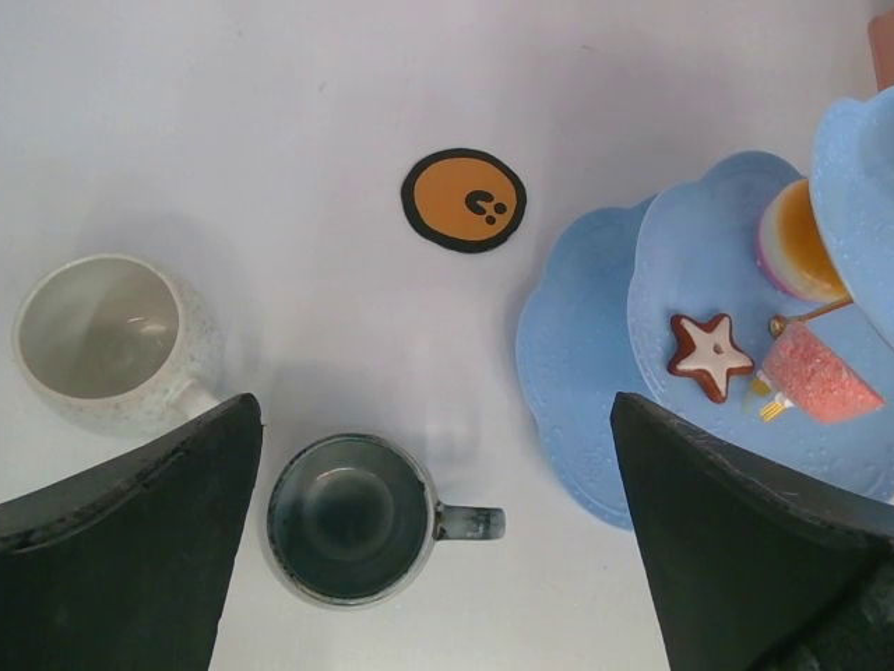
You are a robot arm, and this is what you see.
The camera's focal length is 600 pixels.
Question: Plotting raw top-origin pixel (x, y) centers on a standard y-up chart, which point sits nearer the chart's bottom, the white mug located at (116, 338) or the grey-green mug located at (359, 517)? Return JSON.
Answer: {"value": "the white mug"}

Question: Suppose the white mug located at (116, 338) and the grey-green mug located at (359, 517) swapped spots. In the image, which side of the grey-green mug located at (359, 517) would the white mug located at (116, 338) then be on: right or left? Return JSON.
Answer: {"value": "right"}

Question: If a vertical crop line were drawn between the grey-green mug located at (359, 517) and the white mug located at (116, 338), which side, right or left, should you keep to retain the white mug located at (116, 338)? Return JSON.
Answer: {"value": "left"}

